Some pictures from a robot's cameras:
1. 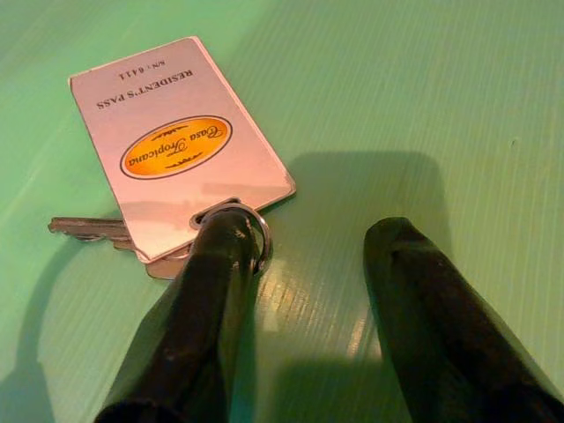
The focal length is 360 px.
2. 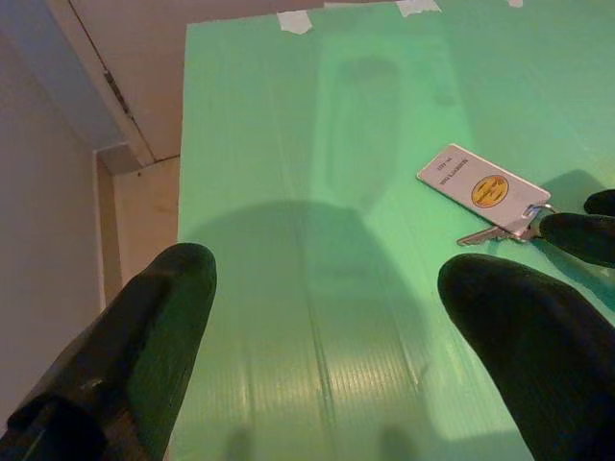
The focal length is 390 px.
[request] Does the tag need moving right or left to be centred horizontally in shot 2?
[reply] left
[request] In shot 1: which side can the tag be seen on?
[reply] left
